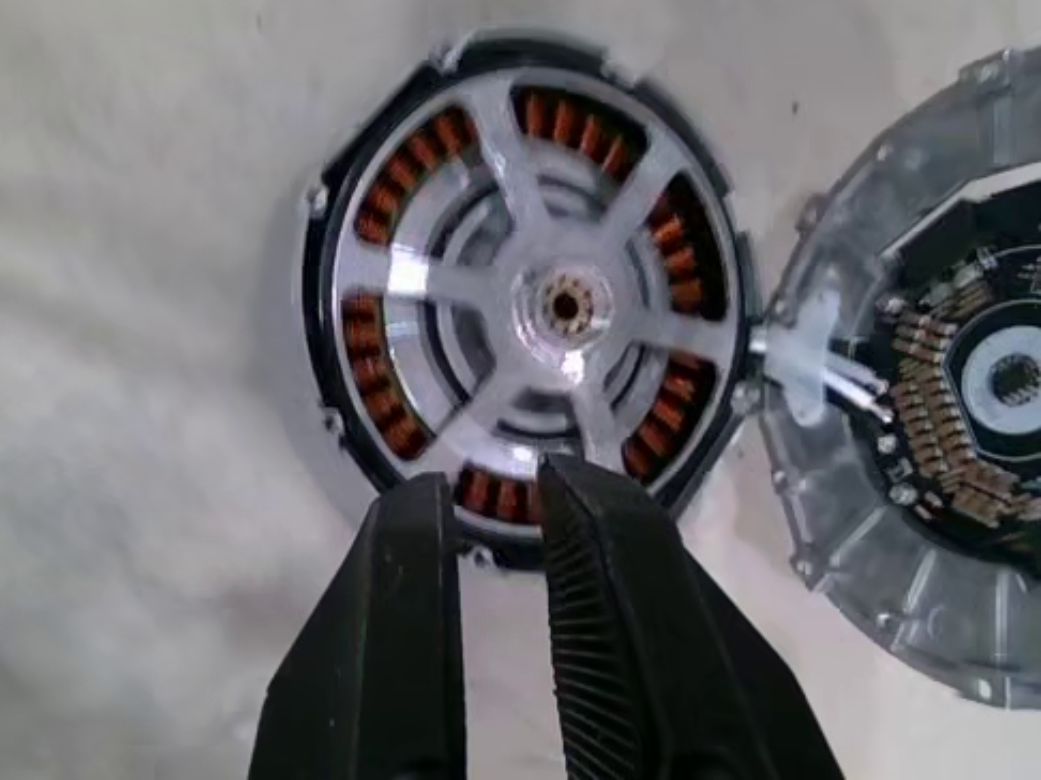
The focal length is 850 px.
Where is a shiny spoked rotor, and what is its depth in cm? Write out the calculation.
Position in the image: (525, 286)
Opposite edges: (320, 373), (726, 213)
Apparent span = sqrt((726 - 320)^2 + (373 - 213)^2) = 436 px
Actual span: about 7.5 cm
Depth = focal length * actual span / apparent span = 850 * 7.5 / 436 = 14.6 cm
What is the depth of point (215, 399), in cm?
14.8
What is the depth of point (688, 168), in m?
0.14
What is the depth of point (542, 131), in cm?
14.6
